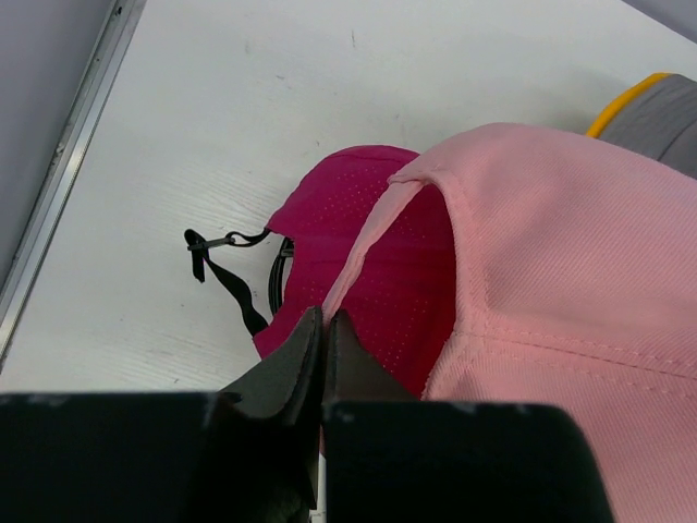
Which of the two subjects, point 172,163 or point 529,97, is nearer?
point 172,163

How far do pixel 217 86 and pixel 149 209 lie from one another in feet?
0.440

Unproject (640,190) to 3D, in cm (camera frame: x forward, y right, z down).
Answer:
(14.3, 10.0, -2.6)

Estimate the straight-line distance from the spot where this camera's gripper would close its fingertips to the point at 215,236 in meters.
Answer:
0.291

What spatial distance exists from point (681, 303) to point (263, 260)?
1.117ft

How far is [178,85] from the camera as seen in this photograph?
401mm

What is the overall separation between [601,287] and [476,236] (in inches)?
1.71

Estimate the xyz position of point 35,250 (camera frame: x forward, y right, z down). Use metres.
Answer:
(0.394, -0.289, -0.015)

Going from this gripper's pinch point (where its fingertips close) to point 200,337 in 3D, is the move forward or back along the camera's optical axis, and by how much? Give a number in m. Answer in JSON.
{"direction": "forward", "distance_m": 0.259}

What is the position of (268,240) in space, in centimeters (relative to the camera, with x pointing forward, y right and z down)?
(42.1, -7.6, -2.6)

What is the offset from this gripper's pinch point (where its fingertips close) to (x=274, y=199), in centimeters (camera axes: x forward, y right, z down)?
(27.2, -6.5, -8.2)

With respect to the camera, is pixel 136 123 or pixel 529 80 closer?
pixel 136 123

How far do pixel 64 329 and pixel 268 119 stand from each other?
271mm

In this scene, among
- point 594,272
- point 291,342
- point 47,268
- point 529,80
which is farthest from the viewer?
point 529,80

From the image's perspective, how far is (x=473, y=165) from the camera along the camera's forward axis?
157 millimetres

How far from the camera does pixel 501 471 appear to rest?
0.030 meters

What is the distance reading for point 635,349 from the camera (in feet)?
0.456

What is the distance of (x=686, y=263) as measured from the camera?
5.41 inches

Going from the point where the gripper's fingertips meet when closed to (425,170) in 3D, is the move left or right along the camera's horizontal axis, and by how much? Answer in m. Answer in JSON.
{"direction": "right", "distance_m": 0.035}

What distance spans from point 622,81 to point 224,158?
471 mm

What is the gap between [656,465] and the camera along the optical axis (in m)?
0.131

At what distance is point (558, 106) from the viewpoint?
0.487m

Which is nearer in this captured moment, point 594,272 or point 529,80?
point 594,272

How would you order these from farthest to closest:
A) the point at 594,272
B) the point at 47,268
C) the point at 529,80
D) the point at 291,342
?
the point at 529,80
the point at 47,268
the point at 594,272
the point at 291,342

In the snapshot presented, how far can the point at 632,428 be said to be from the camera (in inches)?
5.31

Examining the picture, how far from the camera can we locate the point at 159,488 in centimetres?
2.9

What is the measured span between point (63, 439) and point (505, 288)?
0.436 feet
